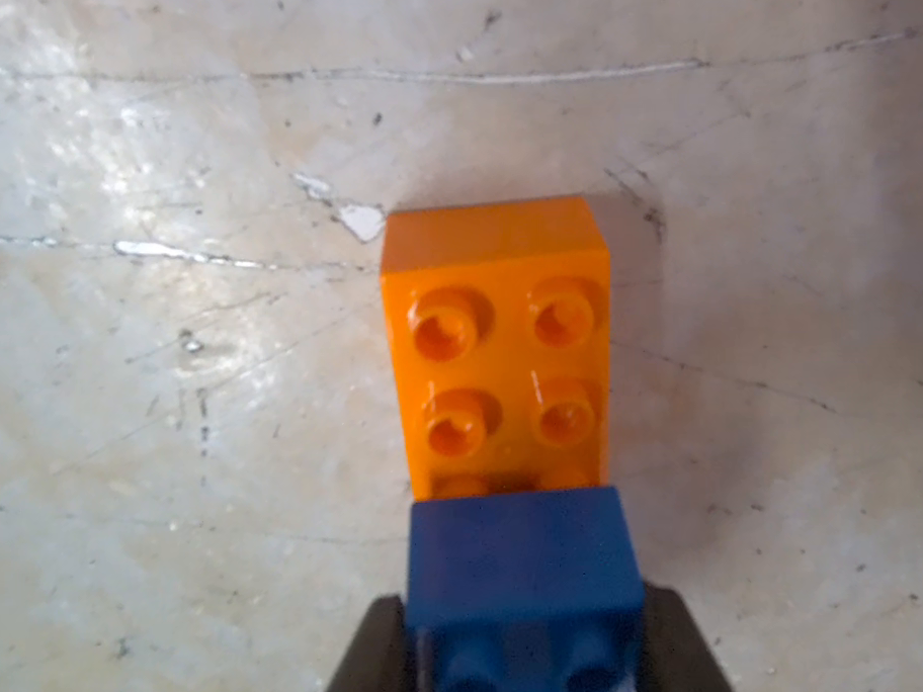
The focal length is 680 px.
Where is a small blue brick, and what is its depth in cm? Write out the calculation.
Location: (527, 592)
Opposite edges: (412, 643), (638, 623)
Size in pixels = sqrt((638 - 412)**2 + (643 - 623)**2) = 227 px
True size ~ 2.8 cm
Distance from the camera = focal length * true size / size in pixels = 680 * 2.8 / 227 = 8.4 cm
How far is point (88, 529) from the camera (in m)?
0.129
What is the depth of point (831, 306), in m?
0.128
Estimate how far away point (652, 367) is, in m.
0.129
